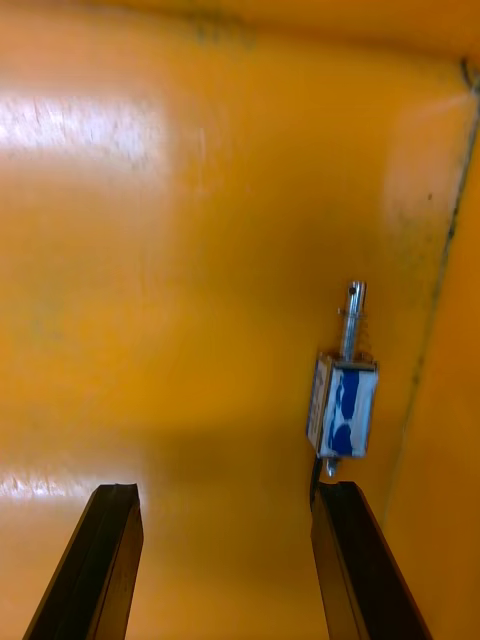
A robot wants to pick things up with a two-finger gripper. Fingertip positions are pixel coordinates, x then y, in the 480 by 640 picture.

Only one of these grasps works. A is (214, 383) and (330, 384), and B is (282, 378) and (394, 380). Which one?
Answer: B

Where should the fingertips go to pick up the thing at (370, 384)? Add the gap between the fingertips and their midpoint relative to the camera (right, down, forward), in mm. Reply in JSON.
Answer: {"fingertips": [[280, 369], [395, 382]], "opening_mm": 39, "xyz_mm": [35, 21, 125]}

